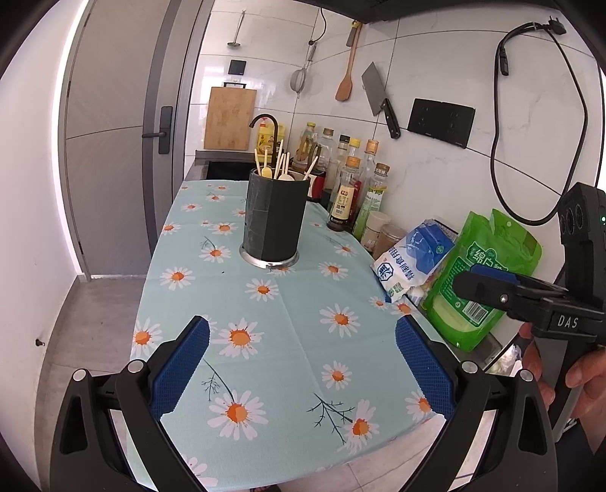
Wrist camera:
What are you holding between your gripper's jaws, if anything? I am not holding anything between my jaws.
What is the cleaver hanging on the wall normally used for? It is normally used for chopping food.
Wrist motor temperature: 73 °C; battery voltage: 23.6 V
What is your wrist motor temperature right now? It is 73 °C.
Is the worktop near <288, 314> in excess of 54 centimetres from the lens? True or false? False
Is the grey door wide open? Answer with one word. No
